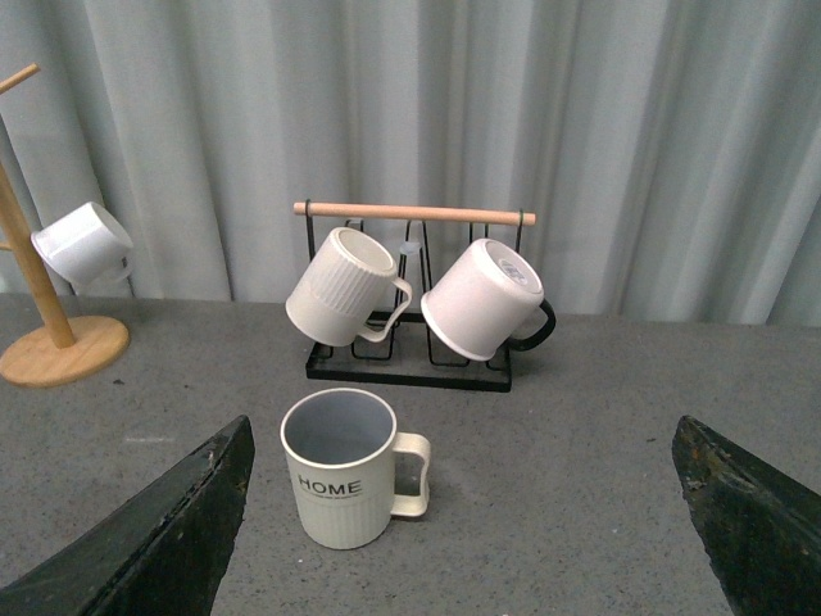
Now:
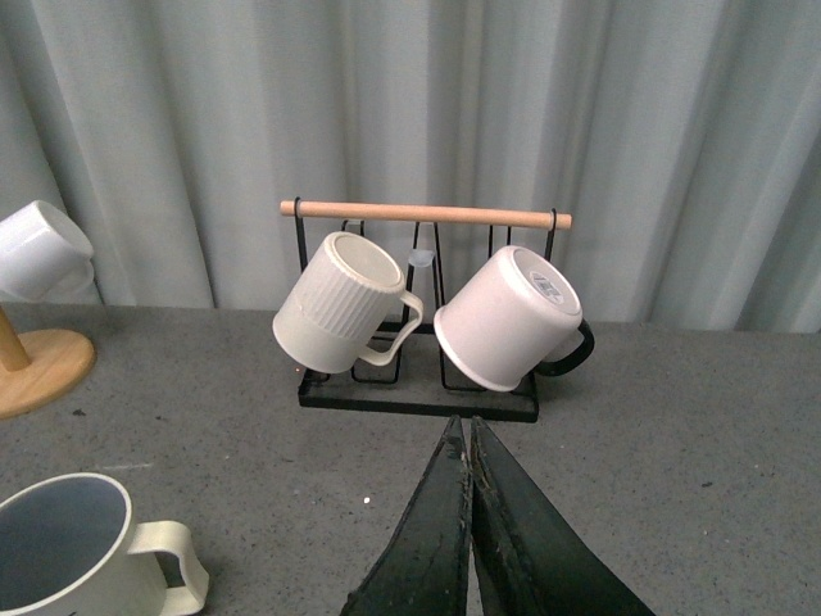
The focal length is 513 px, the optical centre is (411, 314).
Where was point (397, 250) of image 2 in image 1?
[391, 247]
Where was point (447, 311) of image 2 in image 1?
[432, 293]
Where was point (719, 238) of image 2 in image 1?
[673, 239]
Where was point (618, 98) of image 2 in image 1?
[581, 118]
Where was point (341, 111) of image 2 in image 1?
[346, 128]
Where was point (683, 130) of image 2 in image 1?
[635, 145]
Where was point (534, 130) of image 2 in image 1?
[509, 145]
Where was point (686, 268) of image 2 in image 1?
[648, 267]
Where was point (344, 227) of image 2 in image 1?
[347, 225]
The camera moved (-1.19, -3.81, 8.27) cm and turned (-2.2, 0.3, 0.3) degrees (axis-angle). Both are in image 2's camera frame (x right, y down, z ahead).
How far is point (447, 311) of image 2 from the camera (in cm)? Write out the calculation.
In image 1: (432, 293)
Lens distortion: small
Without the rotation = (432, 293) rotated by (2.2, -0.3, -0.3) degrees = (429, 273)
Disparity in y = 273 - 311 = -38 px
Pixels from centre = 273 - 314 = -41 px
Depth = (focal length * move down - pixels from centre * move ahead) / disparity = (513 * (-3.81) - (-41) * 8.27) / (-38) = (-1954.53 - (-339.07)) / (-38) = -1615.46 / (-38) = 42.5 cm
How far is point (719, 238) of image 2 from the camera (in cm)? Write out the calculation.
In image 1: (673, 239)
Lens distortion: small
Without the rotation = (673, 239) rotated by (2.2, -0.3, -0.3) degrees = (671, 218)
Disparity in x = 671 - 719 = -48 px
Pixels from centre = 671 - 411 = 260 px
Depth = (focal length * move right - pixels from centre * move ahead) / disparity = (513 * (-1.19) - 260 * 8.27) / (-48) = (-610.47 - 2150.2) / (-48) = -2760.67 / (-48) = 57.5 cm
